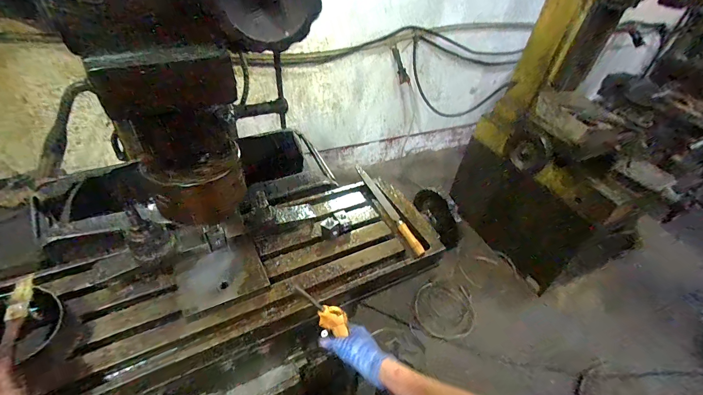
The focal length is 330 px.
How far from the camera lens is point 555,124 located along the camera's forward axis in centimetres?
114.4

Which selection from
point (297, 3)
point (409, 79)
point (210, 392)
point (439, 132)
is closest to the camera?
point (297, 3)

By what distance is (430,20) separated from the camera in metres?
1.759

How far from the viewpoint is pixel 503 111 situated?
1571mm

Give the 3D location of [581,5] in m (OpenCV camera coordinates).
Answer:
(0.828, -0.692, 1.181)

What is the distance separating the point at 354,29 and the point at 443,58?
0.694 meters

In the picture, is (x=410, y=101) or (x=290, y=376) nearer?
(x=290, y=376)

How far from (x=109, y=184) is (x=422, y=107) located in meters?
1.858

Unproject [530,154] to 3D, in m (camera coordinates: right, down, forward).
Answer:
(0.613, -0.148, 1.123)

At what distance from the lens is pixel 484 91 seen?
7.524 ft

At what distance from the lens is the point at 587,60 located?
4.159 feet

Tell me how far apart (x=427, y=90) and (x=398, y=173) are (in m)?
0.591

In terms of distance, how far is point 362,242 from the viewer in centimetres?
62.9

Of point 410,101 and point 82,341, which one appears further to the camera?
point 410,101

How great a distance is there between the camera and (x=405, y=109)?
209.5 centimetres

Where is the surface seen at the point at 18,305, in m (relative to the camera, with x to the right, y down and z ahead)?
(-0.426, 0.139, 0.420)

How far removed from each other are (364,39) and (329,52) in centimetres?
19.9

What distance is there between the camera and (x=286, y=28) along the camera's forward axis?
31.0cm

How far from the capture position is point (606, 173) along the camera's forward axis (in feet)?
3.713

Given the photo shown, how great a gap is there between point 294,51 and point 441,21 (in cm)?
83.8

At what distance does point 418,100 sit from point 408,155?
0.407m

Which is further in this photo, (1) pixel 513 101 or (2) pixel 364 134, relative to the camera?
(2) pixel 364 134

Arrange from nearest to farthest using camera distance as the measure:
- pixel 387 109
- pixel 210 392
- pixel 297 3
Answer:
pixel 297 3 < pixel 210 392 < pixel 387 109
